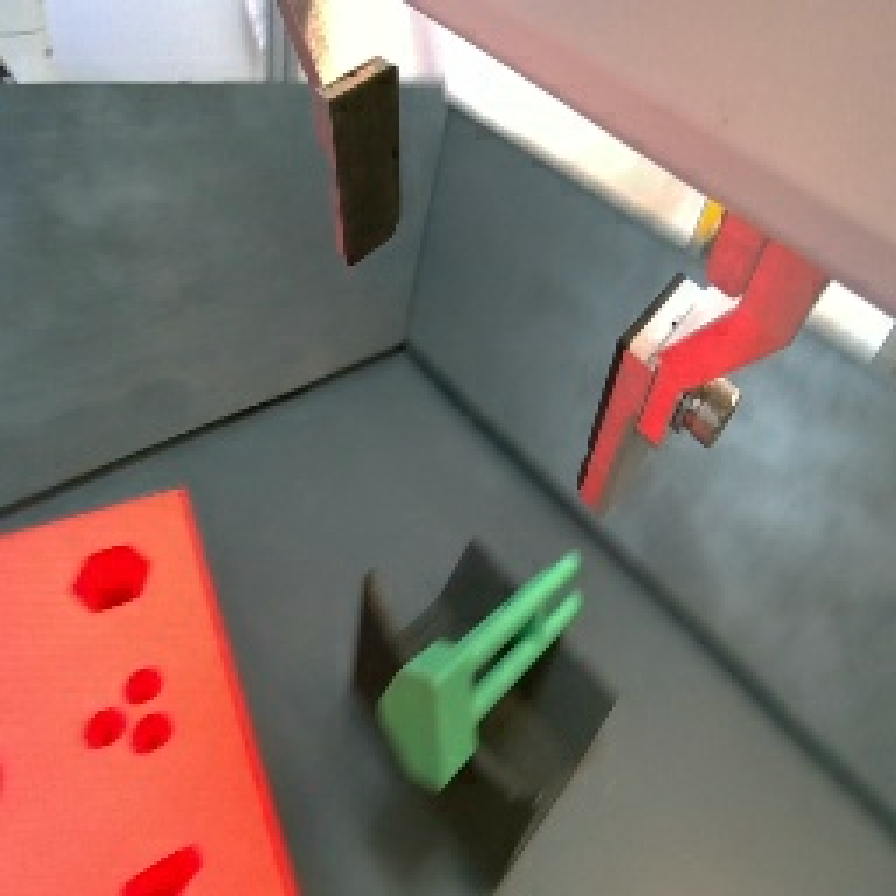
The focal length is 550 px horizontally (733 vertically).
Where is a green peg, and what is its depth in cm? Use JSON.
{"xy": [432, 715], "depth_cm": 23.8}
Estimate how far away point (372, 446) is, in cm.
47.6
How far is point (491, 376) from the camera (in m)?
0.524
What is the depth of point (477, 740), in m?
0.323
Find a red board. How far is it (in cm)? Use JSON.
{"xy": [127, 761], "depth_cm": 23.7}
